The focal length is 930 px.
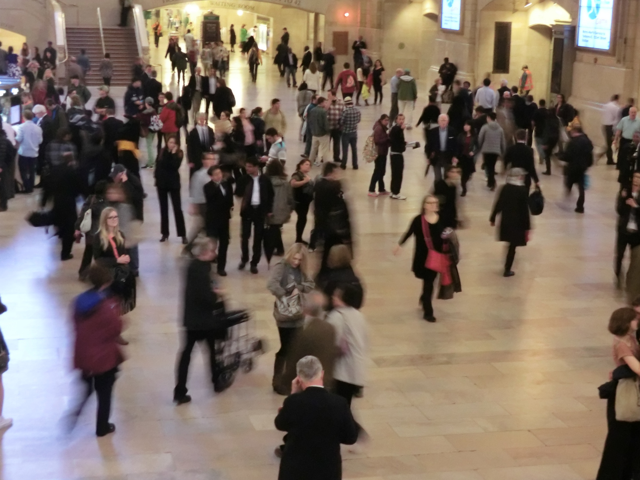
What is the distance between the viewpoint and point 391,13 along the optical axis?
37.7m

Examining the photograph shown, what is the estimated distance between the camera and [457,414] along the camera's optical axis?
7.83m

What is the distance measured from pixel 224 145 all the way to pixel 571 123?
712 centimetres

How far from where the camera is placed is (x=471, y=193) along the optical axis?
1683cm

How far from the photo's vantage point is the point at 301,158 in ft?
64.1

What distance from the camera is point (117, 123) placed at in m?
14.6

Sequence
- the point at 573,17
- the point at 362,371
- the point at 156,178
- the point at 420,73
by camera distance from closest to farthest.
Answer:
the point at 362,371 → the point at 156,178 → the point at 573,17 → the point at 420,73

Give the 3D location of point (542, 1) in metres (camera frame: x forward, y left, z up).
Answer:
(28.64, -6.89, 7.38)

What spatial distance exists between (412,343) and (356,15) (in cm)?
3121

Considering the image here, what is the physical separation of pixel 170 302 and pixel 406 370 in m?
3.16

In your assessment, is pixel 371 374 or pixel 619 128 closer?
pixel 371 374

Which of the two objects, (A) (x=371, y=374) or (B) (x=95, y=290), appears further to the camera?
(A) (x=371, y=374)

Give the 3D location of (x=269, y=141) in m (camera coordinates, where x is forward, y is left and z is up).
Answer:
(14.11, 0.77, 1.50)

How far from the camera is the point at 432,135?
15.6 metres

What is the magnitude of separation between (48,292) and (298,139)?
11.8 m

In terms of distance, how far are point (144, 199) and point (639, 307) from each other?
10.5 m

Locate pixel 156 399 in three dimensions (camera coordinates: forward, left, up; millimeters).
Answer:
(7992, 1411, -1377)

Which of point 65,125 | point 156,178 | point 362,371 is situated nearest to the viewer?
point 362,371

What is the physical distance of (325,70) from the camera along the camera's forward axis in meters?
32.2

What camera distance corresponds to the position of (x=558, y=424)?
768cm

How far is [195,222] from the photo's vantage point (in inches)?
521

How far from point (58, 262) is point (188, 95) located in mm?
10591

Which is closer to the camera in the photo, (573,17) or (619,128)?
(619,128)
